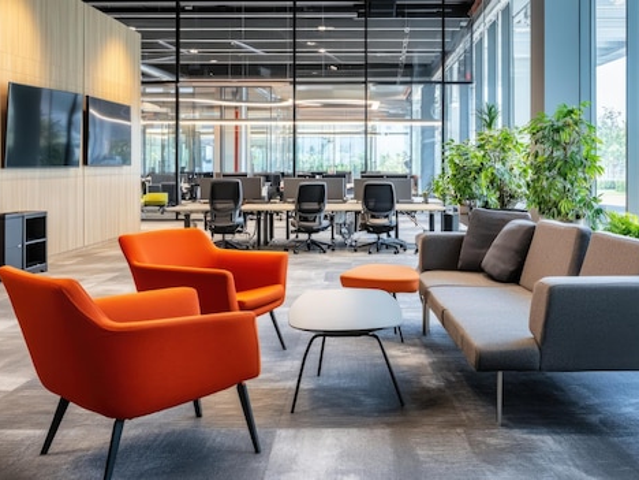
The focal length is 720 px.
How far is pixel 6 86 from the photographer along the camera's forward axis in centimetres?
837

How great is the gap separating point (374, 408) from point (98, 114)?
841cm

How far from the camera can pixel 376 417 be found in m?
3.32

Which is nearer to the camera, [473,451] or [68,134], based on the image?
[473,451]

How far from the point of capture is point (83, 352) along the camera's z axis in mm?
2605

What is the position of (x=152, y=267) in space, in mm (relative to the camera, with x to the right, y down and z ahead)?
(-996, 163, 4352)

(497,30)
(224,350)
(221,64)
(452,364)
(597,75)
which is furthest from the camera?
(221,64)

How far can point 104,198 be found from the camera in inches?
444

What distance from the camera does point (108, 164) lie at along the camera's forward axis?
11124 mm

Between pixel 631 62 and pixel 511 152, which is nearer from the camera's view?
pixel 631 62

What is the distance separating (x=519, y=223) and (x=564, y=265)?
2.92ft

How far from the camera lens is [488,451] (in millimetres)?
2868

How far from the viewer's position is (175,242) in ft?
16.1

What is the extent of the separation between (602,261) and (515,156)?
461cm

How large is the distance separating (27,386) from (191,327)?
5.57ft

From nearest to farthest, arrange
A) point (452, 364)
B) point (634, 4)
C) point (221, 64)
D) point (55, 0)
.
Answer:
point (452, 364)
point (634, 4)
point (55, 0)
point (221, 64)

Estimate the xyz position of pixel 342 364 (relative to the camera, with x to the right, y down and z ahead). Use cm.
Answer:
(14, 74, 431)

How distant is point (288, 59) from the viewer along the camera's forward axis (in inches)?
585

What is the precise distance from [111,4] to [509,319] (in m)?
12.9

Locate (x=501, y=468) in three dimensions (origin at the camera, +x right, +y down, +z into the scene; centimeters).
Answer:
(69, 87, 270)

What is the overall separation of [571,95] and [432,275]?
3641 mm

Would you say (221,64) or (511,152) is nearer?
(511,152)

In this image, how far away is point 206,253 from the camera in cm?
498
